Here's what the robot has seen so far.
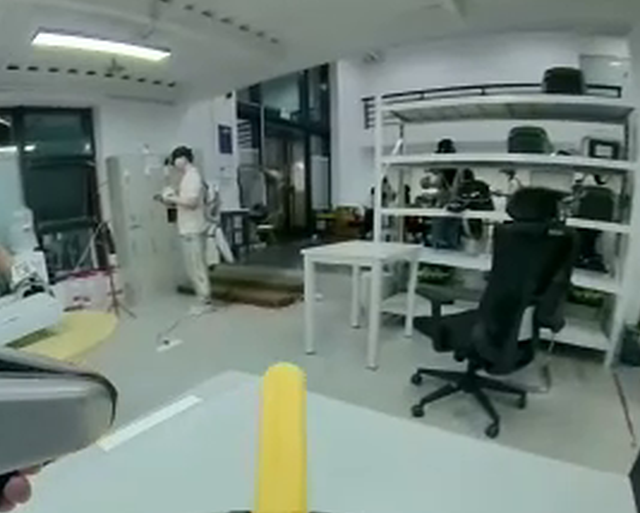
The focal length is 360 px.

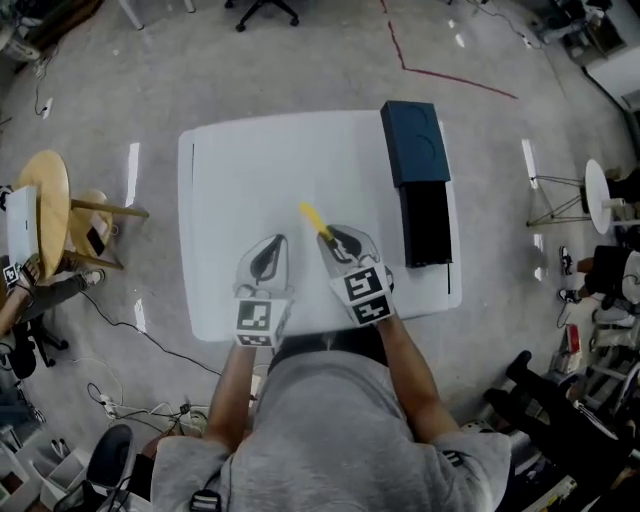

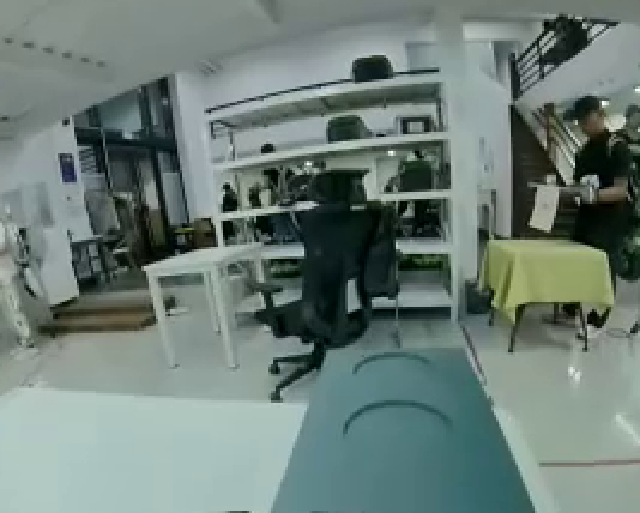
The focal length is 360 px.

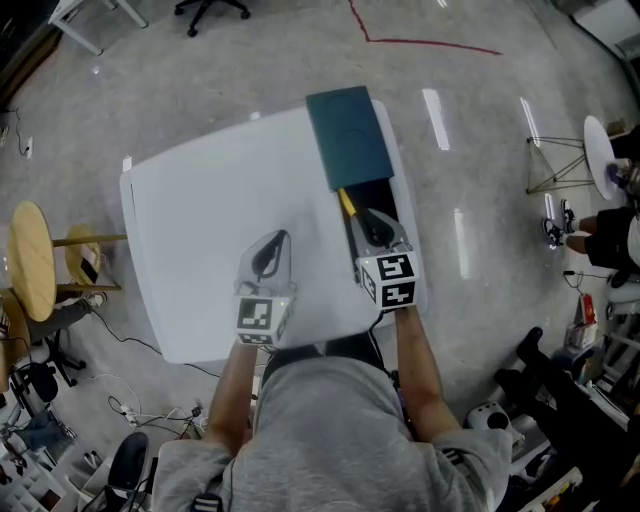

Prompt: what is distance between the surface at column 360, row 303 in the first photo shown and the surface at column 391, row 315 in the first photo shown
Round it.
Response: 33 cm

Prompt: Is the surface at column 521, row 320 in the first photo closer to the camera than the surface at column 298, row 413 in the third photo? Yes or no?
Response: no

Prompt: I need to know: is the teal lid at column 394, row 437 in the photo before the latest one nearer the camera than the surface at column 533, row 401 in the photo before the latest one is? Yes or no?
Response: yes

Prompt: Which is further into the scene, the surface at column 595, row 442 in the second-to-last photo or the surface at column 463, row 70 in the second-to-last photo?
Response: the surface at column 463, row 70 in the second-to-last photo

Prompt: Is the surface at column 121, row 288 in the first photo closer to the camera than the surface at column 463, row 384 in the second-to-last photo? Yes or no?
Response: no

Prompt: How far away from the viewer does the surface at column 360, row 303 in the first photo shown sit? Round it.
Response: 337 cm

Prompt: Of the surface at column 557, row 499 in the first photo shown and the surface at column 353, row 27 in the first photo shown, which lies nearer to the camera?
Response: the surface at column 557, row 499 in the first photo shown

